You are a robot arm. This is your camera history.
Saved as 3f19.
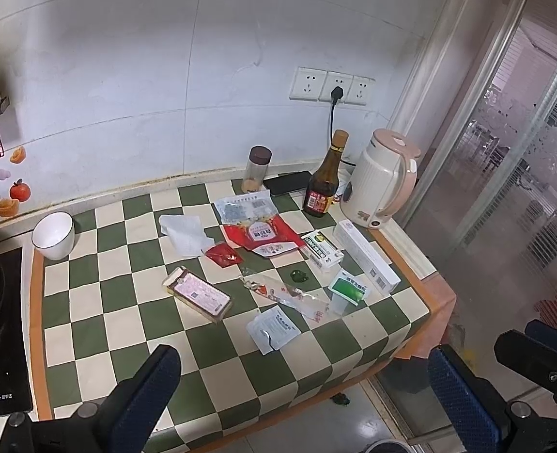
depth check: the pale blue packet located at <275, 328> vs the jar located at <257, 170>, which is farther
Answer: The jar.
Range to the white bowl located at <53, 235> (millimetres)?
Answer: 501 mm.
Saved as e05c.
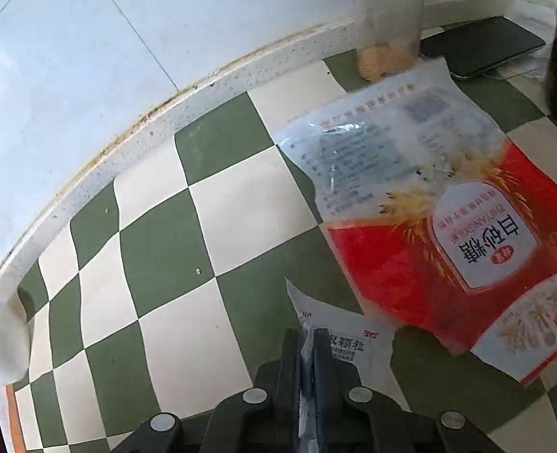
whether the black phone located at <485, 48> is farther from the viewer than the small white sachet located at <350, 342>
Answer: Yes.
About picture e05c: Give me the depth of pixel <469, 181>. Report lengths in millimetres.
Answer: 153 mm.
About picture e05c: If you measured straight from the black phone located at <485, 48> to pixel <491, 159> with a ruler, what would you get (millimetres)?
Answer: 160 mm.
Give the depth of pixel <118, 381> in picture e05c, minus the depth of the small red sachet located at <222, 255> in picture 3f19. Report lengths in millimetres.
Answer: -427 mm.
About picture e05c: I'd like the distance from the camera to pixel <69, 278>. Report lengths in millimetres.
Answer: 236 mm.
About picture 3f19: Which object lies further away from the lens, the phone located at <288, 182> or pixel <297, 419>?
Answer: Pixel <297, 419>.
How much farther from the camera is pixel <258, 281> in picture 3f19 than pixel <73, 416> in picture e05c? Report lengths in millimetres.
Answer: 408 mm.
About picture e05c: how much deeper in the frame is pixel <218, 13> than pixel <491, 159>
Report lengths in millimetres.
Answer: 43 mm.
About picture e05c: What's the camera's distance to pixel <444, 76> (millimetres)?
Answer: 197 mm.
